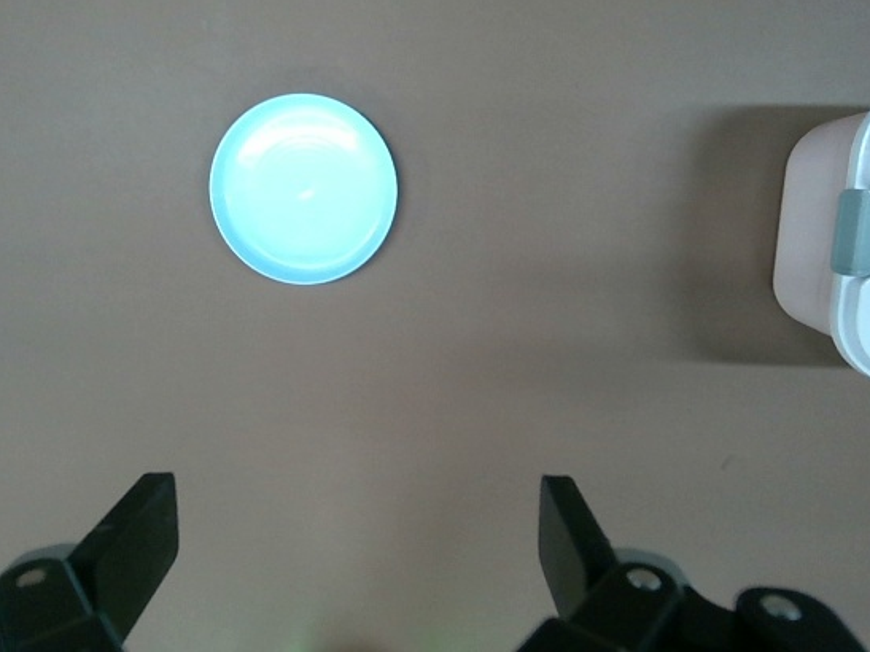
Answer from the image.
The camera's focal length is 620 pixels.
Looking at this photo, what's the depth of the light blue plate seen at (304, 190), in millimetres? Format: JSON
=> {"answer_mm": 617}
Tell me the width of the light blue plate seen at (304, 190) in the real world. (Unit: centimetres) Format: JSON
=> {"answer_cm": 18.7}
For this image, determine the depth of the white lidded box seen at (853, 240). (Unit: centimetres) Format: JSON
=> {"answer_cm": 45.5}
